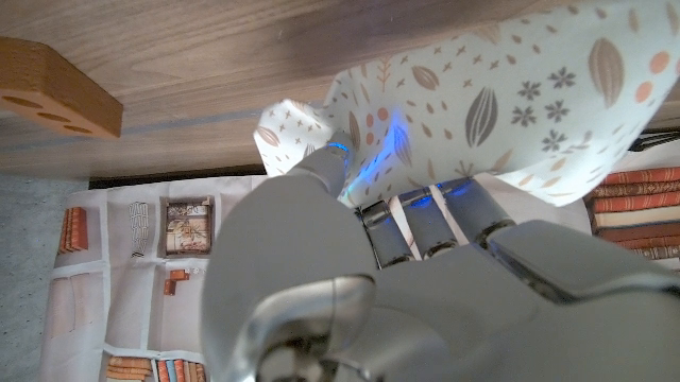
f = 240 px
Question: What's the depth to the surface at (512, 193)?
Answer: 40.0 cm.

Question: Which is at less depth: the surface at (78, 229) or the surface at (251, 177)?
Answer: The surface at (251, 177).

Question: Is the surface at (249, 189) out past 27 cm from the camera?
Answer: Yes.

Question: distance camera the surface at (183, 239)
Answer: 58.0 cm.

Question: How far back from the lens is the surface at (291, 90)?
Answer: 25.2 cm.

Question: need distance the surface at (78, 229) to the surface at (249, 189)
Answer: 48.6 cm.

